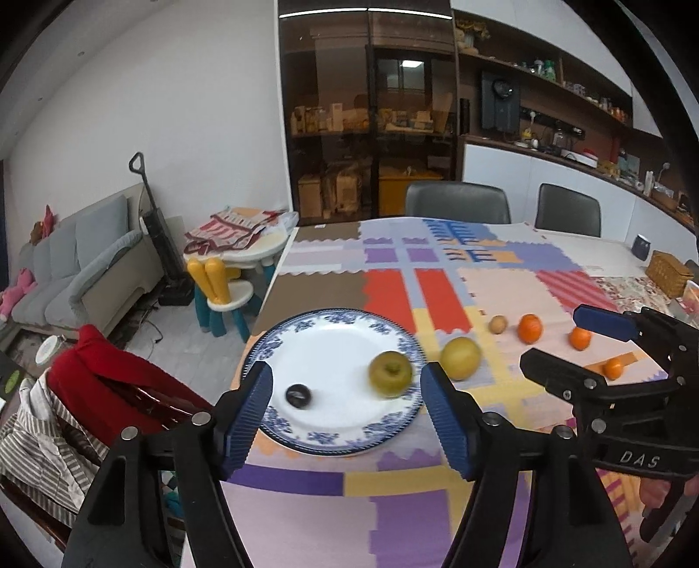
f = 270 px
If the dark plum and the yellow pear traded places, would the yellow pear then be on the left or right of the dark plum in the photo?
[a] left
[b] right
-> [a]
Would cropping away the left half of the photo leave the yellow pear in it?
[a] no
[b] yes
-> [b]
